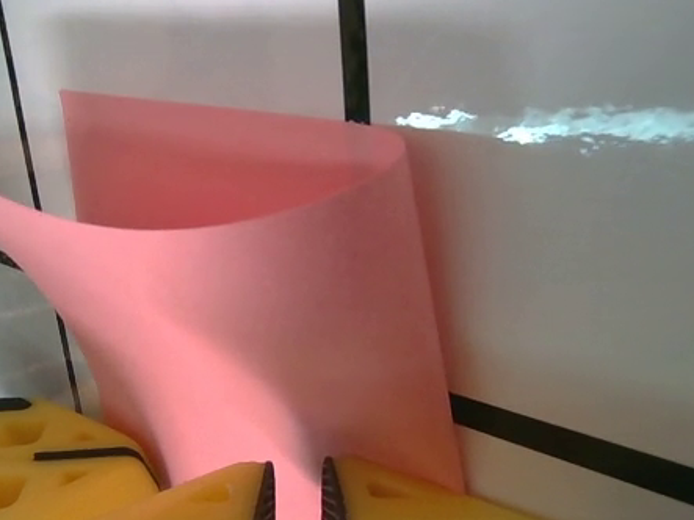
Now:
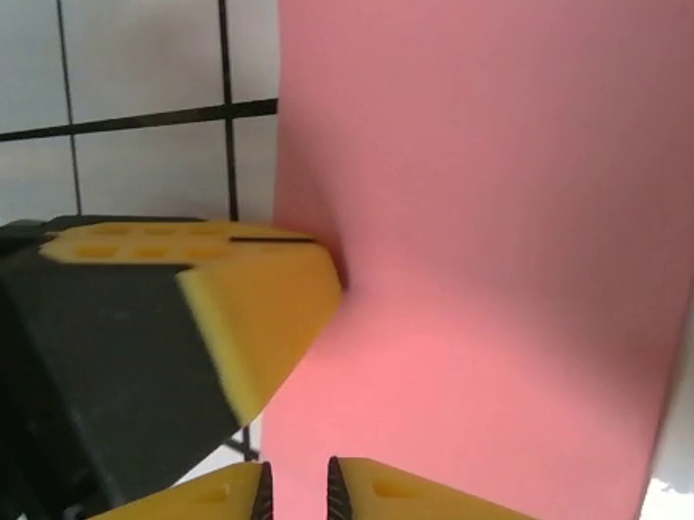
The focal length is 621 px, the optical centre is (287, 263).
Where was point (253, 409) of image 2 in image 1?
out of view
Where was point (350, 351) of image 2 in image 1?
out of view
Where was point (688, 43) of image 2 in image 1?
[434, 384]
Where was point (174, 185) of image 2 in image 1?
[22, 328]
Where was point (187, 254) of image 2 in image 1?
out of view
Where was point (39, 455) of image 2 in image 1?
out of view
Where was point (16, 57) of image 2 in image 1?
out of view
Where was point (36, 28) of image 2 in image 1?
out of view
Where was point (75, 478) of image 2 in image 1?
out of view
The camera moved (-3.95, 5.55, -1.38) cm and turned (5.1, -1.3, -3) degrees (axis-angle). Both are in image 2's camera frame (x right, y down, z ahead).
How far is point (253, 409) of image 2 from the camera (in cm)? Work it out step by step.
Match in image 1: out of view, so can't triangulate
Depth ≈ 12.6 cm
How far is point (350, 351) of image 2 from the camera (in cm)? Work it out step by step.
Match in image 1: out of view, so can't triangulate
Depth ≈ 15.0 cm
